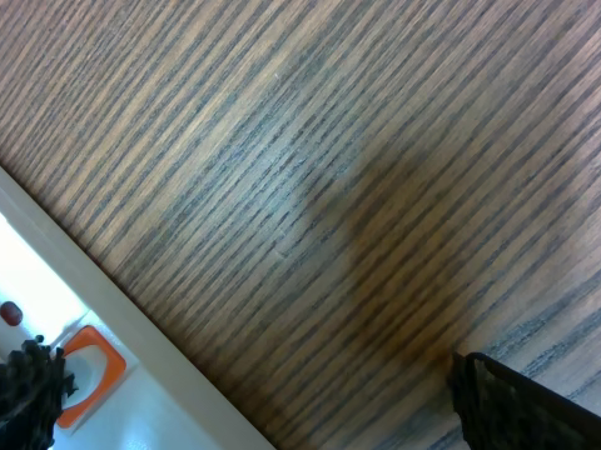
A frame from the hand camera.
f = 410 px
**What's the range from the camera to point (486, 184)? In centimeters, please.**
The depth is 10.5 cm.

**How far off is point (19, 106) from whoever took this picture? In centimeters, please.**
Somewhere near 12.2 cm.

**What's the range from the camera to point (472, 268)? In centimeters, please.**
It's roughly 10.6 cm from the lens.

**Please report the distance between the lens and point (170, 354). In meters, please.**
It's 0.111 m away.

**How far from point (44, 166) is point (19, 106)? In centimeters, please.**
They're about 2.2 cm apart.

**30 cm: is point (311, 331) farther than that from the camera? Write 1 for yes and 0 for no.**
0

